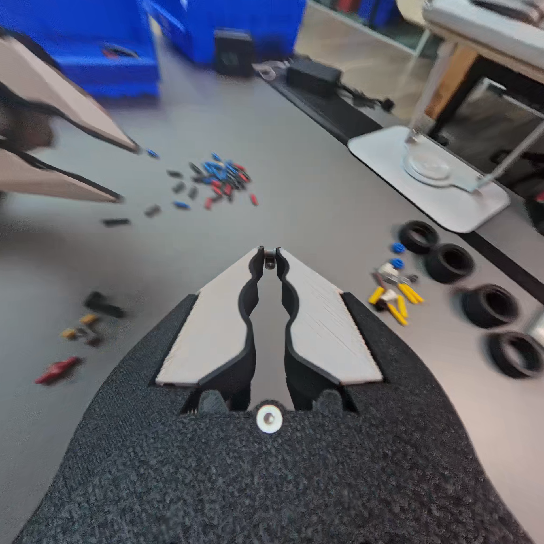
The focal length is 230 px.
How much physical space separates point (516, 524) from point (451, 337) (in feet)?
0.74

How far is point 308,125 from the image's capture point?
15.66 inches

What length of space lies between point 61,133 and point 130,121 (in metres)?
0.09

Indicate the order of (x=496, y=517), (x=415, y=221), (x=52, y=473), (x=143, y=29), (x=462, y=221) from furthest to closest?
(x=143, y=29) > (x=462, y=221) > (x=415, y=221) > (x=52, y=473) > (x=496, y=517)

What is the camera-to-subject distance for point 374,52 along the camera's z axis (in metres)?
2.81

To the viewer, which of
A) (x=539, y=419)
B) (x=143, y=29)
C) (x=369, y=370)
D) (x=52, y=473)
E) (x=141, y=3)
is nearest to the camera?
(x=369, y=370)

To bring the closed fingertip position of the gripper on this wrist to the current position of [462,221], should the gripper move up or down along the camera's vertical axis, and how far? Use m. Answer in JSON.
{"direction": "up", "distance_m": 0.054}

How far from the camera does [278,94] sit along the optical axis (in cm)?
44.8

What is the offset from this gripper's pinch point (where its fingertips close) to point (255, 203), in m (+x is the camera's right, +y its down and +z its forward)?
(-0.020, -0.071, 0.130)

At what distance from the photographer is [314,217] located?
0.28m

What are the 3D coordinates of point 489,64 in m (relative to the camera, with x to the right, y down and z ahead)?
(1.070, -1.021, 1.121)

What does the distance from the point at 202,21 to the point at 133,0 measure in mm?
170

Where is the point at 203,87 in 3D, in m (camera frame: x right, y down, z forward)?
(-0.128, -0.347, 0.428)

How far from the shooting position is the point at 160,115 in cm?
36.3

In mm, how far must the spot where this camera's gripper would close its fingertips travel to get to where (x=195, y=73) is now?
507

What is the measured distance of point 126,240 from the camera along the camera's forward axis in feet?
0.77

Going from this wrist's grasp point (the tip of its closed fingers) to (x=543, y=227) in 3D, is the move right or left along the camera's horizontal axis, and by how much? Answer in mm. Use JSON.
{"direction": "right", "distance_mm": 376}

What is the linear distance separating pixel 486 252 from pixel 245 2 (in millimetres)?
609

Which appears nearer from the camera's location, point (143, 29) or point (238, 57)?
point (238, 57)

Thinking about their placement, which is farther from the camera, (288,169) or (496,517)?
(288,169)

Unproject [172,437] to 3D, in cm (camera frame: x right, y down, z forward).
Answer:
(-2.1, 3.5, 4.9)

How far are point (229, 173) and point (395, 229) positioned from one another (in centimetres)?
22.7

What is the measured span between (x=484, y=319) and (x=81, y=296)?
1.241 feet

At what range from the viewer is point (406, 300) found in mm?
239

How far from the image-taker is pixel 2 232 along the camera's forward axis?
223 mm

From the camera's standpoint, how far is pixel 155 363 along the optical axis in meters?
0.07

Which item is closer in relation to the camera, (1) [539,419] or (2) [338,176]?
(1) [539,419]
